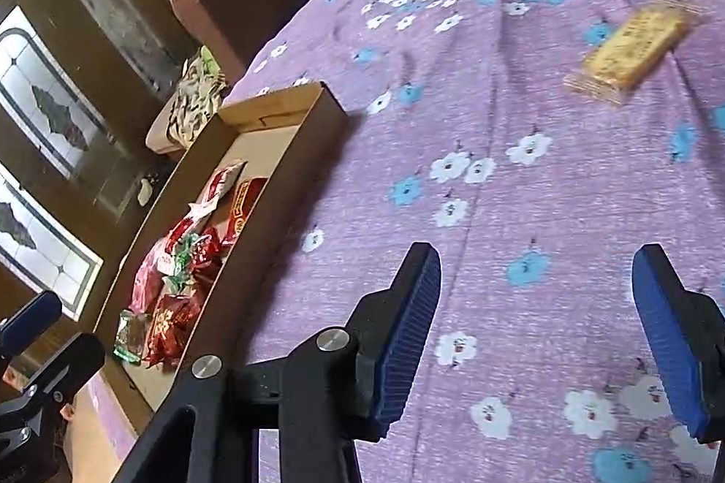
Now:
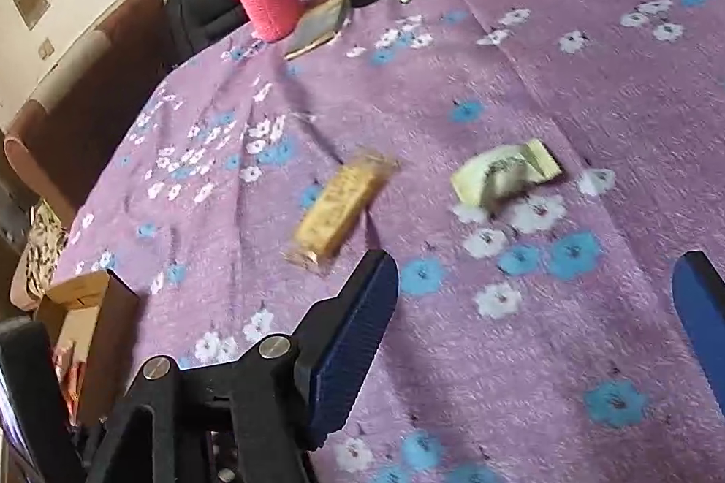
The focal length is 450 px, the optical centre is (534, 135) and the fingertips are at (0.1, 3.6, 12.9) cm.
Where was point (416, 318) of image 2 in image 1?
out of view
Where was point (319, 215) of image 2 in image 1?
[619, 47]
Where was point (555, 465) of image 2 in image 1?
out of view
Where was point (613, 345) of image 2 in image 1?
out of view
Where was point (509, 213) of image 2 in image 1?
out of view
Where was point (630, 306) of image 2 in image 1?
out of view
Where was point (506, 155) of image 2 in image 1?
out of view
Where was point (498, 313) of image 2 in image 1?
out of view
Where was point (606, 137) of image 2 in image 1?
out of view
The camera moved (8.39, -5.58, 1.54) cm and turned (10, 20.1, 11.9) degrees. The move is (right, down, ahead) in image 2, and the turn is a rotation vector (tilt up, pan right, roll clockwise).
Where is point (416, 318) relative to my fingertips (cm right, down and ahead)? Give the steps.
Same point in image 1: out of view, so can't triangulate
Estimated depth ~ 20.0 cm
Right of the camera ~ -5.7 cm
Down from the camera ~ 8.9 cm
From the fingertips = (right, down, depth) - fingertips = (-5.7, 8.9, 20.0) - (0.1, 3.6, 12.9) = (-5.8, 5.3, 7.1) cm
Between the fingers? no
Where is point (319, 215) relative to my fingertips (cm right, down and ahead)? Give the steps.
Same point in image 1: (619, 47)
Lens distortion: too large to triangulate
Estimated depth ~ 25.5 cm
Right of the camera ~ -13.4 cm
Down from the camera ~ 5.0 cm
From the fingertips = (right, down, depth) - fingertips = (-13.4, 5.0, 25.5) - (0.1, 3.6, 12.9) = (-13.5, 1.4, 12.6) cm
Between the fingers? no
